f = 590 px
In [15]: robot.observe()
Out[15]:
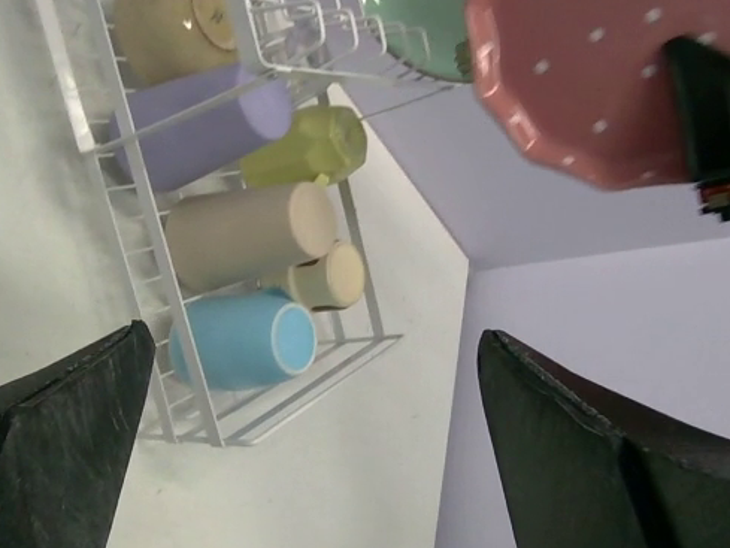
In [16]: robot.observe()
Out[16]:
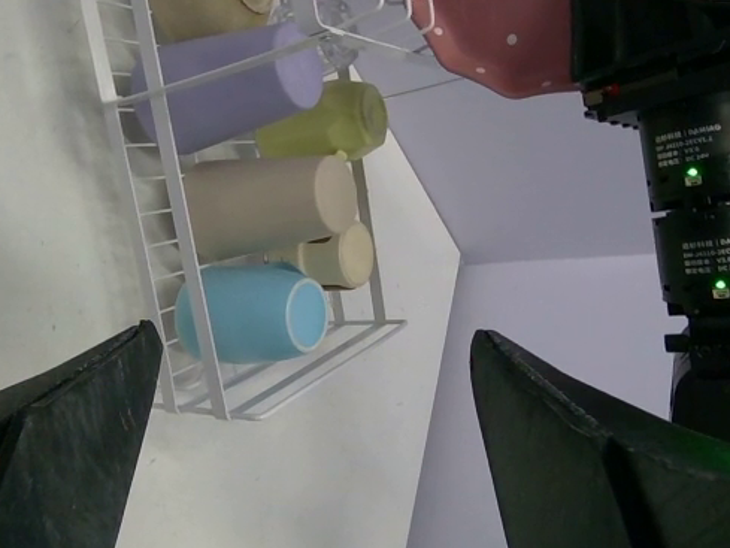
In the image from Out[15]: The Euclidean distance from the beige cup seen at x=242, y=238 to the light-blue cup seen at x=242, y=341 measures 8 centimeters.
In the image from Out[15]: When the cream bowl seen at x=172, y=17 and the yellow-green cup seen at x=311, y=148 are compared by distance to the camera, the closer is the cream bowl.
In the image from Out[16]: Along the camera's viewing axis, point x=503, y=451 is 12 centimeters out.
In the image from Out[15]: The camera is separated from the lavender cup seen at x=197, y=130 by 42 centimeters.
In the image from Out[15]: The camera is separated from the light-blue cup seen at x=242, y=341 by 45 centimeters.
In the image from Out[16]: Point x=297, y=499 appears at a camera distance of 67 centimeters.
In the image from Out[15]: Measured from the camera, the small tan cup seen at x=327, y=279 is 54 centimeters away.
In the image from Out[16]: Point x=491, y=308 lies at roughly 113 centimeters from the camera.
